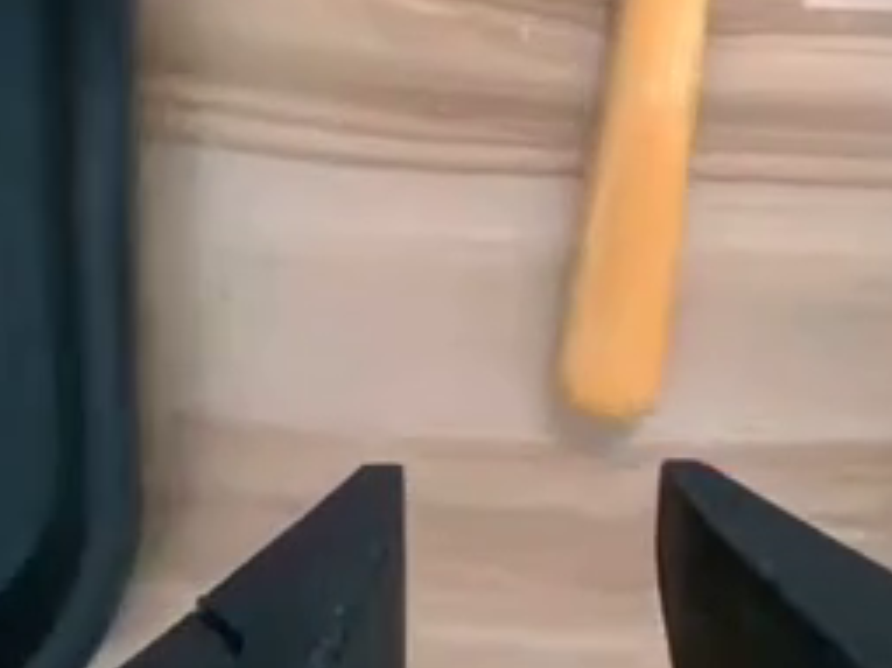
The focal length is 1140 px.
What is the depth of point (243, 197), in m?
0.212
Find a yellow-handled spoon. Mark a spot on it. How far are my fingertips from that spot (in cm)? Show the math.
Where the fingertips would meet: at (547, 505), depth ≈ 10.9 cm
Yellow-handled spoon: at (652, 78), depth ≈ 20.1 cm
Ahead = object depth − fingertip depth = 20.1 − 10.9 = 9.2 cm
Right of the fingertips ≈ 2.8 cm
Down from the fingertips ≈ -6.0 cm
Straight-line distance = √(ahead² + right² + down²) = √(9.2² + 2.8² + (-6.0)²) = 11.3 cm
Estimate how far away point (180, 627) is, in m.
0.070
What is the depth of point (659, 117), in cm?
20.3
